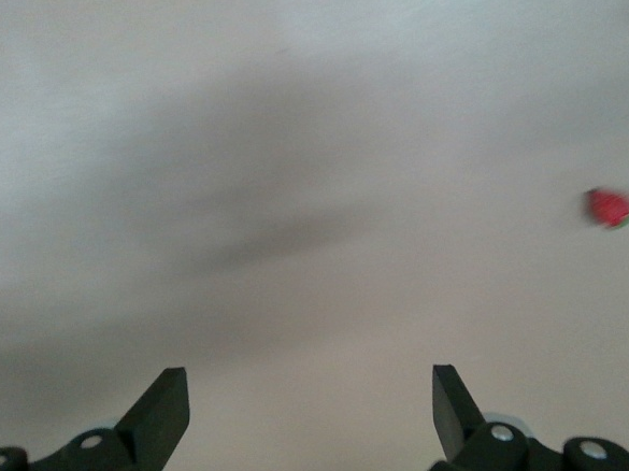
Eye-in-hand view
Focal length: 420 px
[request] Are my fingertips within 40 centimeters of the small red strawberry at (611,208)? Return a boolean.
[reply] True
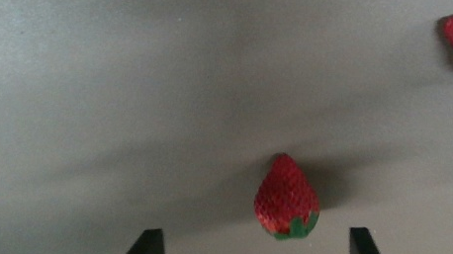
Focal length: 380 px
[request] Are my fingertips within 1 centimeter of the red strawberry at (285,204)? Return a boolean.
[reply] False
